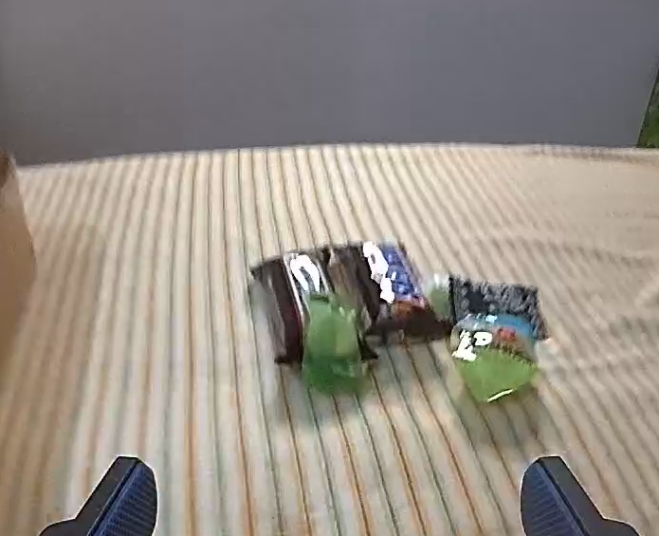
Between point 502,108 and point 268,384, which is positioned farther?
point 502,108

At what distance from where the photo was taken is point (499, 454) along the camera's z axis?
0.201 meters

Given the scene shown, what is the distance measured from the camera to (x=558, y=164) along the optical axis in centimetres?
41.5

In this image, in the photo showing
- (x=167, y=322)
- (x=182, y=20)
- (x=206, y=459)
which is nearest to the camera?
(x=206, y=459)

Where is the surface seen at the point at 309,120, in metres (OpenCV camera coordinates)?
(-0.029, -0.211, 0.819)

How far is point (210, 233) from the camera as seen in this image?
0.305 meters

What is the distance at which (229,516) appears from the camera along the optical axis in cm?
17.4

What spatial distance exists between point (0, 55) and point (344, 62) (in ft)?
1.555

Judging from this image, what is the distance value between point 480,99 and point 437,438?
0.748 metres

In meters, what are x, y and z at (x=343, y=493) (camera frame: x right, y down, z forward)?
(0.005, 0.075, 0.184)

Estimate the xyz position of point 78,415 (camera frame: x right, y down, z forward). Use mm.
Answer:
(-95, 55, 201)

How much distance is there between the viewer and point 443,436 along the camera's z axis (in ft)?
0.677

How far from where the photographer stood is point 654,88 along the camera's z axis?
0.895 meters

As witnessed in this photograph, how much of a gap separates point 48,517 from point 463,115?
82.3 centimetres

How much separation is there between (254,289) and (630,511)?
0.619 ft

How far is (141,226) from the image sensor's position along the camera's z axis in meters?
0.306

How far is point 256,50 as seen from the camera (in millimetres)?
740

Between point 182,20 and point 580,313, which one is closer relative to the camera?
point 580,313

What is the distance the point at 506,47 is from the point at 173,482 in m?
0.809

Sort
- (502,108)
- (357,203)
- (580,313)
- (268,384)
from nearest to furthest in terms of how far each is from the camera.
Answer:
(268,384) < (580,313) < (357,203) < (502,108)

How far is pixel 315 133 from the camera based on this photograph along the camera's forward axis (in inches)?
32.83

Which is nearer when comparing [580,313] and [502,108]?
[580,313]

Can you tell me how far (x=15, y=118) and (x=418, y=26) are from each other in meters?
0.575
